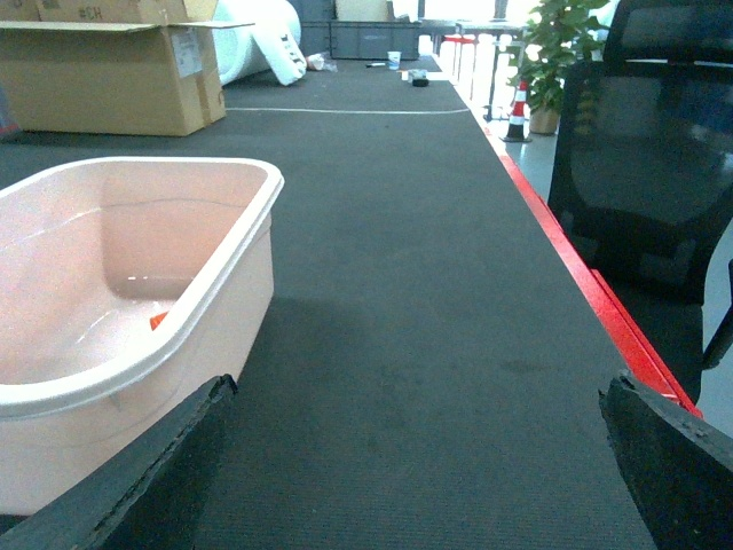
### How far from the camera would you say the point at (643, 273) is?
Approximately 1.264 meters.

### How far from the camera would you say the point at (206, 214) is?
Approximately 0.474 meters.

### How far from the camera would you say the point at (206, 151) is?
Approximately 1.031 meters.

